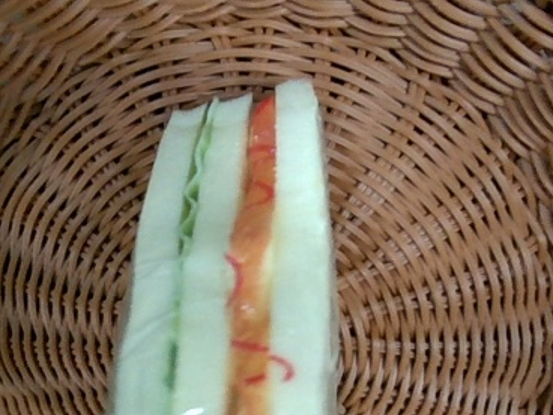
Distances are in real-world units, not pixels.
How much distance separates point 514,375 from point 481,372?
13 mm

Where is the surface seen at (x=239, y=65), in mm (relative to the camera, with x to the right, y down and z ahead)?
(-12, -46, 194)

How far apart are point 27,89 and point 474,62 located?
0.141 metres

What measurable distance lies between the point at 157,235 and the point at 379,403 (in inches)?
4.42

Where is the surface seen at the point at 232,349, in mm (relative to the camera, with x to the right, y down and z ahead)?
(-10, 32, 129)

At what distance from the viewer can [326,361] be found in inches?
5.13

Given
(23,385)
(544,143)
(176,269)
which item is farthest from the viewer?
(23,385)

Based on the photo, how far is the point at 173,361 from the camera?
12.9 centimetres

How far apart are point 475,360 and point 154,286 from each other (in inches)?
4.83

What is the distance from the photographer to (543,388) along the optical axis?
0.211 meters

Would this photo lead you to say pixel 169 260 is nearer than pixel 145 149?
Yes

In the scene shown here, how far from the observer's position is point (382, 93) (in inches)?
7.68

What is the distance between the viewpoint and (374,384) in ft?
0.687

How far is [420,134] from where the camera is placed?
0.196 metres

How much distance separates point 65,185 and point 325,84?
96 mm

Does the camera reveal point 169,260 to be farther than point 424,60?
No

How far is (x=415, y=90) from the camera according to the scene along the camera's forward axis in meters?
0.195

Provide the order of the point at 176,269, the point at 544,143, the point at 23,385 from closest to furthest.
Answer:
1. the point at 176,269
2. the point at 544,143
3. the point at 23,385

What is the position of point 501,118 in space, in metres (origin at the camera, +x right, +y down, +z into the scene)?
(0.072, -0.028, 0.192)

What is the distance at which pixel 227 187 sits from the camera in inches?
6.14

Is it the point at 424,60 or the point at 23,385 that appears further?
the point at 23,385

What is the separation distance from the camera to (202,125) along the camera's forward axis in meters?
0.174

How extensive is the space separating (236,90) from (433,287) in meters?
0.095
